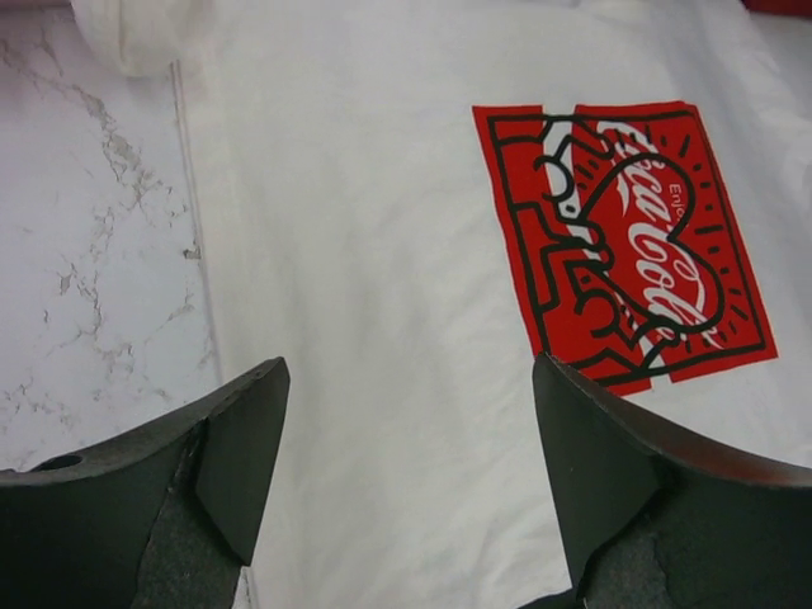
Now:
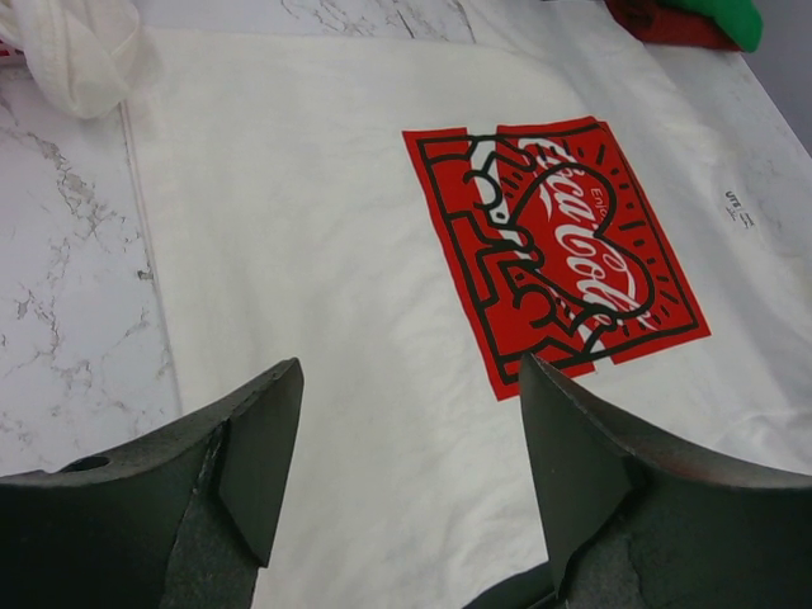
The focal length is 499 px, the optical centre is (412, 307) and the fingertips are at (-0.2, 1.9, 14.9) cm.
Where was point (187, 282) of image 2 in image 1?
[234, 265]
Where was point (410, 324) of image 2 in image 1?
[463, 325]
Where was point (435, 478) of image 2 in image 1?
[475, 492]
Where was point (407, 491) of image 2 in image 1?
[446, 503]
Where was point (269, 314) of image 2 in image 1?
[318, 306]
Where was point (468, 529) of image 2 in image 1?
[505, 546]
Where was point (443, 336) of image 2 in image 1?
[497, 341]
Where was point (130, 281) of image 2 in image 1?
[175, 259]
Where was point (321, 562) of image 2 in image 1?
[354, 570]
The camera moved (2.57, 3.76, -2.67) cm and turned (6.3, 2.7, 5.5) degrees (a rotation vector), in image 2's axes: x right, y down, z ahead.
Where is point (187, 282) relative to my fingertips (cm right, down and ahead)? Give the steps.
In image 1: (234, 265)
Lens distortion: small
Corrected for the turn = (234, 265) rotated by (-6.3, -2.7, -5.5) degrees = (207, 338)
Disparity in y = 338 - 282 = 56 px
Pixels from centre = 338 - 307 = 31 px
Depth = (focal length · move down - pixels from centre · move ahead) / disparity = (499 · 3.76 - 31 · (-2.67)) / 56 = (1876.24 - (-82.77)) / 56 = 1959.01 / 56 = 35.0 cm
Right of the camera ≈ -16.0 cm
Down from the camera ≈ -1.8 cm
From the fingertips = (right, down, depth) - fingertips = (-16.0, -1.8, 35.0) - (-0.2, 1.9, 14.9) = (-15.8, -3.7, 20.1) cm
Between the fingers? no
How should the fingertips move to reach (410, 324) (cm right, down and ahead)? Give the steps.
In image 1: (463, 325)
Lens distortion: small
Corrected for the turn = (463, 325) rotated by (-6.3, -2.7, -5.5) degrees = (444, 376)
Disparity in y = 376 - 324 = 52 px
Pixels from centre = 376 - 307 = 69 px
Depth = (focal length · move down - pixels from centre · move ahead) / disparity = (499 · 3.76 - 69 · (-2.67)) / 52 = (1876.24 - (-184.23)) / 52 = 2060.47 / 52 = 39.6 cm
Right of the camera = (x - centre x) · depth / focal length = (410 - 412) · 39.6 / 499 = -0.2 cm
Down from the camera = (y - centre y) · depth / focal length = (324 - 307) · 39.6 / 499 = 1.3 cm
From the fingertips = (right, down, depth) - fingertips = (-0.2, 1.3, 39.6) - (-0.2, 1.9, 14.9) = (0.0, -0.6, 24.7) cm
Between the fingers? no
